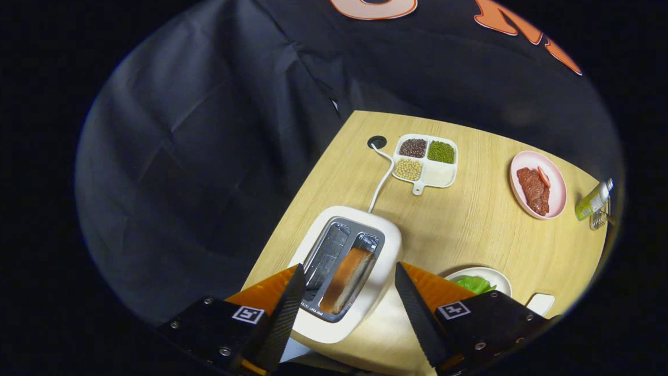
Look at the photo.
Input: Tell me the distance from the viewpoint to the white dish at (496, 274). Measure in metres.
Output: ~0.211 m
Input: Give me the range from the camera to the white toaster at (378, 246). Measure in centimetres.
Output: ~20.8 cm
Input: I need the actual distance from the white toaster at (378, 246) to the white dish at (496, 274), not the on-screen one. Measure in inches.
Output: ~10.4 in
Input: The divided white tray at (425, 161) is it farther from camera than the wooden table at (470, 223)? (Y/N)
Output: Y
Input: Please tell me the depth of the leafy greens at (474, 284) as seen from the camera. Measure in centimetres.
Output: ~22.3 cm
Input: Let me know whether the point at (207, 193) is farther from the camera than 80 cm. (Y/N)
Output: N
